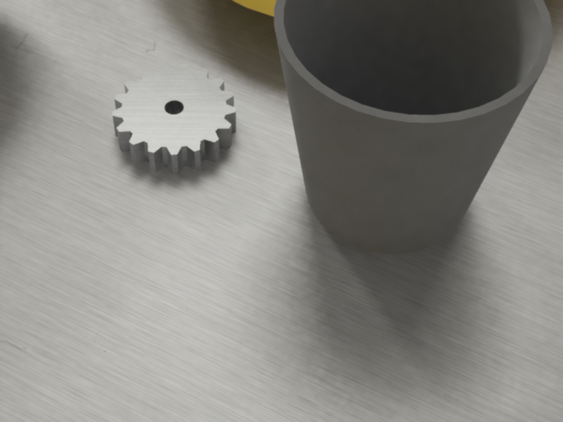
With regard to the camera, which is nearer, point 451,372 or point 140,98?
point 451,372

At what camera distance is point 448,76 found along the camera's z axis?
40.0 centimetres

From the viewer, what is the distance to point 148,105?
16.46 inches

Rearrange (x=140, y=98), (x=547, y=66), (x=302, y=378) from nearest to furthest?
(x=302, y=378) → (x=140, y=98) → (x=547, y=66)

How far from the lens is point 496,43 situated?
375 millimetres

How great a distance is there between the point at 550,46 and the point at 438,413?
0.121m

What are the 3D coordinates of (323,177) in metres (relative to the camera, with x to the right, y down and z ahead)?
(0.014, -0.011, 0.368)

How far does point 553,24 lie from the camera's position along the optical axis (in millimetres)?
467

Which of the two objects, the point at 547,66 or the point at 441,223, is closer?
the point at 441,223

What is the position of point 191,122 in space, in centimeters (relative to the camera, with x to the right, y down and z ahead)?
(-3.4, -3.3, 41.4)

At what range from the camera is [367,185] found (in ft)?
1.165

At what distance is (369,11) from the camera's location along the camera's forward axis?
0.388 meters

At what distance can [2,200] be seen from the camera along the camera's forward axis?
405 millimetres

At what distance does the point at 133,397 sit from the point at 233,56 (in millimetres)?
157

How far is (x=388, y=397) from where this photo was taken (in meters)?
0.359

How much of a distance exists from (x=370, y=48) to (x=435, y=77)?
1.03 inches

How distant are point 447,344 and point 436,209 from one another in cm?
4.5

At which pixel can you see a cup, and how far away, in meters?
[407,70], 0.406 meters
